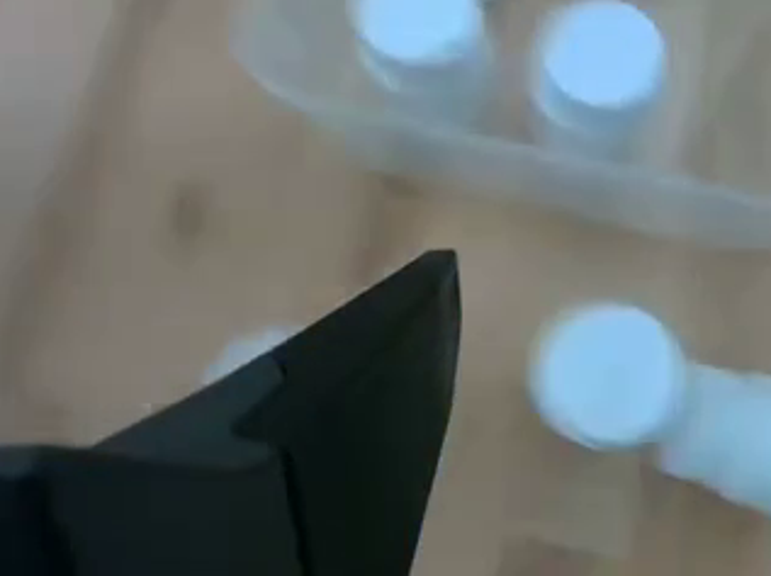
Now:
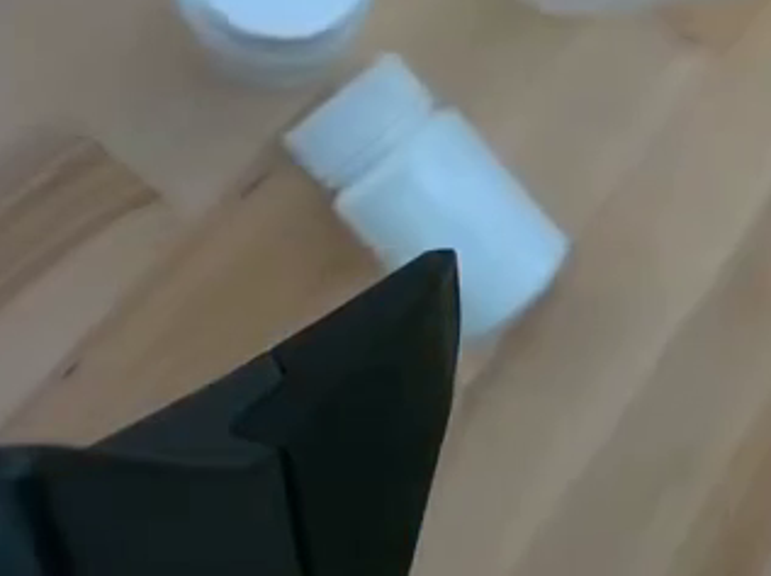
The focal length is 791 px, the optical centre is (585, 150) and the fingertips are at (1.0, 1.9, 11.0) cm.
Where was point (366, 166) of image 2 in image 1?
[724, 456]
